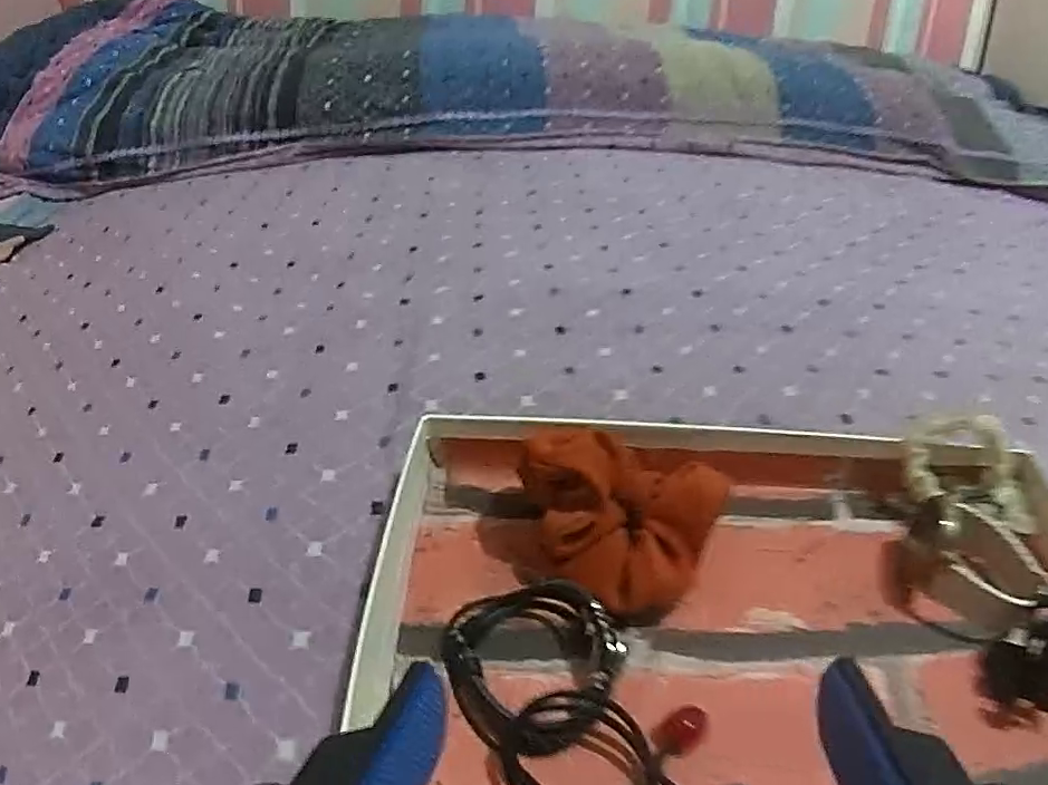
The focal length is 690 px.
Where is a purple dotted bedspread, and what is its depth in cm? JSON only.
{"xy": [124, 480], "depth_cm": 30.3}
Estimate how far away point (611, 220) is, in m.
0.616
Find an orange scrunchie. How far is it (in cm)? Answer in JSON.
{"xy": [611, 519], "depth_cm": 27.6}
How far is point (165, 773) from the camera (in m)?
0.195
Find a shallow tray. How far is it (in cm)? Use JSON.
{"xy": [395, 538], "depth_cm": 26.4}
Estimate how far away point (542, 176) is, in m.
0.704
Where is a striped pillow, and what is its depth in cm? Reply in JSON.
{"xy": [460, 78], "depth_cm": 75.0}
